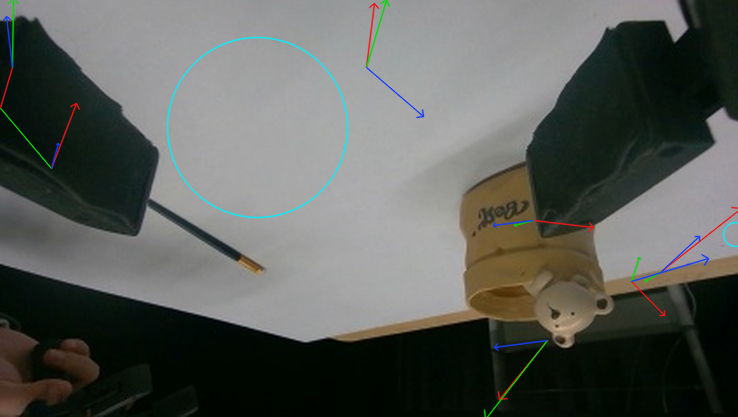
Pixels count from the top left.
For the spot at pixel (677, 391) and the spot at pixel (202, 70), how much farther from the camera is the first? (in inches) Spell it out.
Forty-seven inches.
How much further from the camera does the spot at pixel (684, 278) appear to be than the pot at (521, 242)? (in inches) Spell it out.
Seven inches.
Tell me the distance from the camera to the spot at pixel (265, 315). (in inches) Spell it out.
Twenty-four inches.
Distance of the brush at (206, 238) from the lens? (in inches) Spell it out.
Fourteen inches.
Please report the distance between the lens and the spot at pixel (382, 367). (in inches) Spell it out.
Sixty inches.
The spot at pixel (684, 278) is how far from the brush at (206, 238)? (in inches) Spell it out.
Nineteen inches.
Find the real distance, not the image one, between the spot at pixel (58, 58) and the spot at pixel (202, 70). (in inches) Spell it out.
Five inches.
